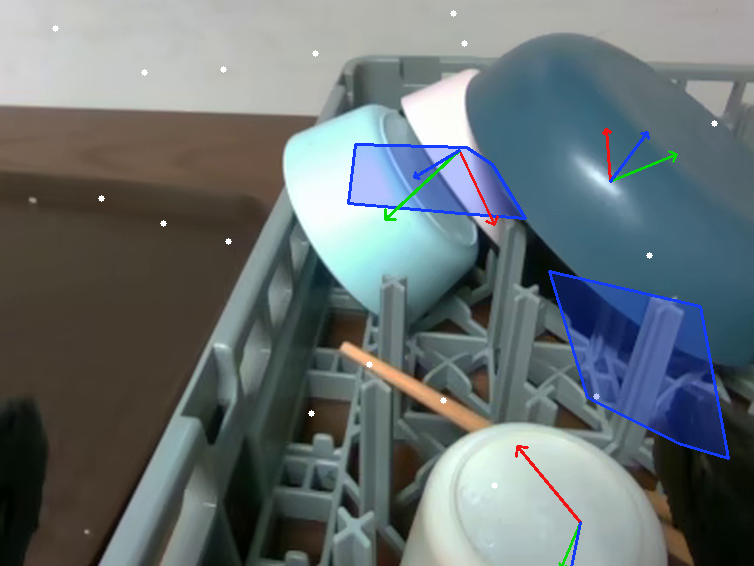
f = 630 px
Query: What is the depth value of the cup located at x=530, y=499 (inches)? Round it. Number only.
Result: 6
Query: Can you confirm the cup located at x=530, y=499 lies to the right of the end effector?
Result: Yes.
